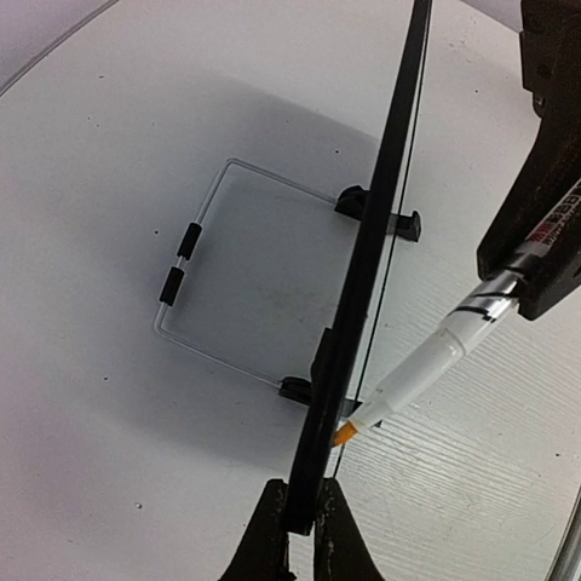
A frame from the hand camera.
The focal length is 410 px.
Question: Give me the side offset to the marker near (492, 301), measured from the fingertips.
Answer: right 0.04 meters

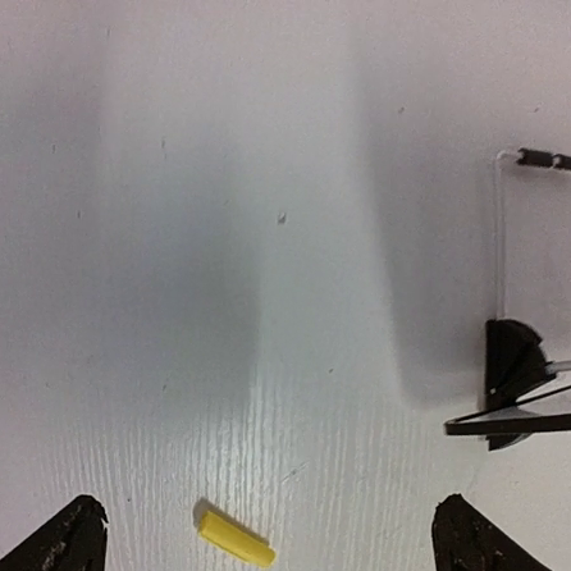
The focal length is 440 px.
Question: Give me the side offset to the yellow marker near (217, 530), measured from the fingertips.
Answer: left 0.03 meters

